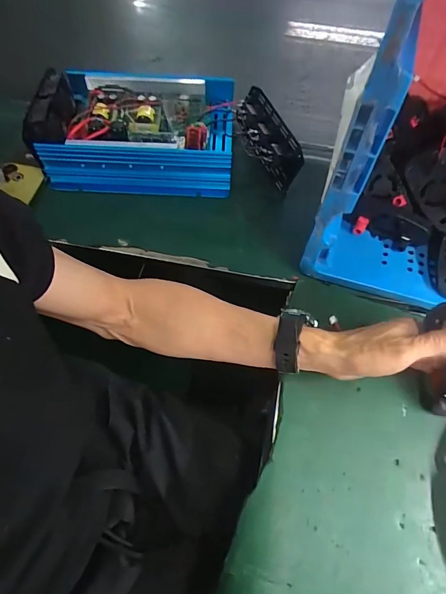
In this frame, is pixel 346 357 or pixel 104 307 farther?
pixel 104 307

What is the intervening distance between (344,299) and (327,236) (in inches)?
4.24

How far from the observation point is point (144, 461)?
47.9 centimetres

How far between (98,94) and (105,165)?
6.59 inches

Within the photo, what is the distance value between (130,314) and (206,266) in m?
0.146

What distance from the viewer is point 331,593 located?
35.4 centimetres

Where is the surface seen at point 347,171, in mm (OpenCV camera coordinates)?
(124, -126, 372)

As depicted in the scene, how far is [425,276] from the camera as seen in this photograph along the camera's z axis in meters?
0.512

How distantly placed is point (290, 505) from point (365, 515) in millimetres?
78

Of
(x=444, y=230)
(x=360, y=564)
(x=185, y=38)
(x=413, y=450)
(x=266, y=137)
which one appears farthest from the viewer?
(x=185, y=38)

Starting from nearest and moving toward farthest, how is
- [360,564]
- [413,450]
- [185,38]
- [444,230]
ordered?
[360,564] → [413,450] → [444,230] → [185,38]

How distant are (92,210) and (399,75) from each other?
471mm

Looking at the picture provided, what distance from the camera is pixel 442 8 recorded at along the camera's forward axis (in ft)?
1.533

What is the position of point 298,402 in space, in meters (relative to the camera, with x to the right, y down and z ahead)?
(0.090, 0.124, 0.440)

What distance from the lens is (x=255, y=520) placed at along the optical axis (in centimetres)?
38.2

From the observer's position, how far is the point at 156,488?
46.5 cm

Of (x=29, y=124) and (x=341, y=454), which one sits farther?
(x=29, y=124)

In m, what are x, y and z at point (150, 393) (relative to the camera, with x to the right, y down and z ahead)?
(-0.105, 0.139, 0.536)

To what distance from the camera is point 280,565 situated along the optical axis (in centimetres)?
36.1

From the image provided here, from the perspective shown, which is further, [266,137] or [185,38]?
[185,38]

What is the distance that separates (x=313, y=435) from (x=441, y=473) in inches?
5.43

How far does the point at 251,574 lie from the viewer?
14.07 inches

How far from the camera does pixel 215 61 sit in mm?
952
